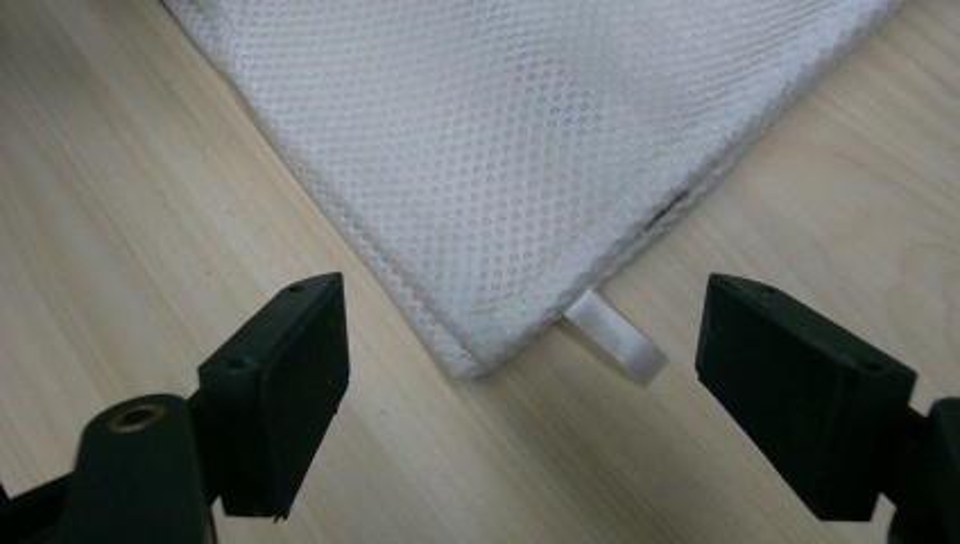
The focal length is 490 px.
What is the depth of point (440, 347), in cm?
14.9
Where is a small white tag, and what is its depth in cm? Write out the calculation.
Pixel: (616, 341)
Edge pixels: (577, 300), (657, 373)
Size in pixels = √((657 - 577)² + (373 - 300)²) = 108 px
Real size ≈ 3.1 cm
Depth = focal length · real size / size in pixels = 490 · 3.1 / 108 = 14.1 cm
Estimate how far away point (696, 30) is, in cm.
15.2
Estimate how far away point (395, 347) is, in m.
0.151
